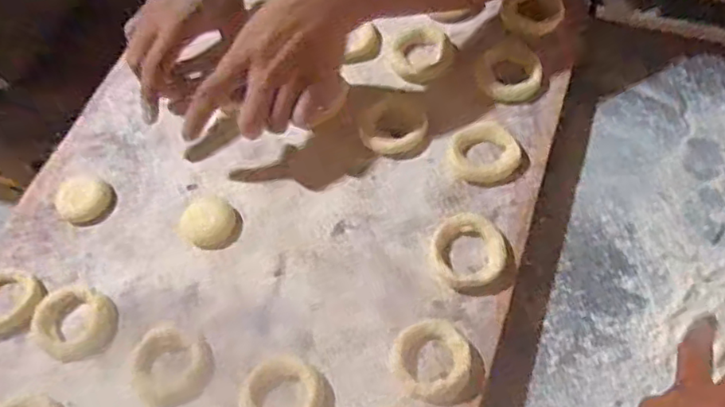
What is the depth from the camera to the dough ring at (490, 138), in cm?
50.5
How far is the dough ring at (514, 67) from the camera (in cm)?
53.8
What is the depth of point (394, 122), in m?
0.512
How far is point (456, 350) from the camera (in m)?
0.418
